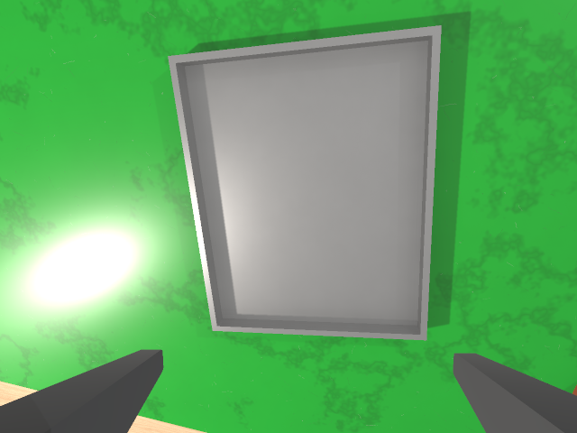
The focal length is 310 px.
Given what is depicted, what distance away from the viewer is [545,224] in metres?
0.28

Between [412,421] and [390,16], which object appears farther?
[412,421]

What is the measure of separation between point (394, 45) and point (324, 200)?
148mm

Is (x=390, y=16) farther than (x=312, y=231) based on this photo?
No

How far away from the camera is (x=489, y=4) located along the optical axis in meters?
0.24

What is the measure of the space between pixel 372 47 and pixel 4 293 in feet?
1.77

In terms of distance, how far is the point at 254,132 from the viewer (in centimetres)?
30.6

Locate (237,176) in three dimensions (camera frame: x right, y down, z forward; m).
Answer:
(-0.051, -0.041, 0.322)

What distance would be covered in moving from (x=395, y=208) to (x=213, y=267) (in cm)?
20.4

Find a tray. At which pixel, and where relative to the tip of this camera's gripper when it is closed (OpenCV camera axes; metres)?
[314,181], offset (0.019, -0.080, 0.208)

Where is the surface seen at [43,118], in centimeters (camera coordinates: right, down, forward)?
(-26.2, -10.5, 35.3)

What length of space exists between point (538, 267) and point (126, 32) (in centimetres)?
45.2

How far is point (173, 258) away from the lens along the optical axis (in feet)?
1.21

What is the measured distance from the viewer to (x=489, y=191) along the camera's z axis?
279mm

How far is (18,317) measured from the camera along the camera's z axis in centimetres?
44.5

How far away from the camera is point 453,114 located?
26.9cm

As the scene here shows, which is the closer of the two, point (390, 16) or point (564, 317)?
point (390, 16)

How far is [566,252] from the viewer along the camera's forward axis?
280 mm
